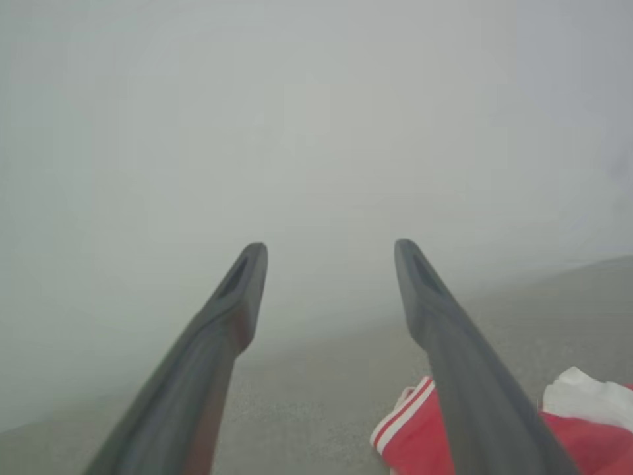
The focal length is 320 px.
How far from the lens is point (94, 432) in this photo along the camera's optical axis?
13.86 inches

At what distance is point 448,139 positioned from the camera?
1.671ft

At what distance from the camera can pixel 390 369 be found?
0.358m

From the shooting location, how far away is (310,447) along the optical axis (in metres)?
0.284

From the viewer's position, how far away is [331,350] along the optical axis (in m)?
0.413

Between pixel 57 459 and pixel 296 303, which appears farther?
pixel 296 303

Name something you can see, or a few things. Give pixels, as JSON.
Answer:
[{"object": "garment", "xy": [612, 428]}]

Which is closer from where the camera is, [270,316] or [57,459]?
[57,459]

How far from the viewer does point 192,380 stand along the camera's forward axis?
65 millimetres

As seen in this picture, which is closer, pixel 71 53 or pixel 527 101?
pixel 71 53

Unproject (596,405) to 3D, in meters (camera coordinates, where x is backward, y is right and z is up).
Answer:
(-0.249, 0.238, -0.145)

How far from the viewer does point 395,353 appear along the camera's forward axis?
38.3cm

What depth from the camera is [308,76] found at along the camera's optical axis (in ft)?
1.518

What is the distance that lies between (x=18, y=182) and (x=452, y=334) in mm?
610

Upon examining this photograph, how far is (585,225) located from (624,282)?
0.629ft

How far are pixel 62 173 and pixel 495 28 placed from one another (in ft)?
2.230

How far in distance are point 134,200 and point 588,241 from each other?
0.833m

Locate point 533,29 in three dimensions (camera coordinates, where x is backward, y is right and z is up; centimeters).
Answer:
(-46.5, 34.7, 33.6)
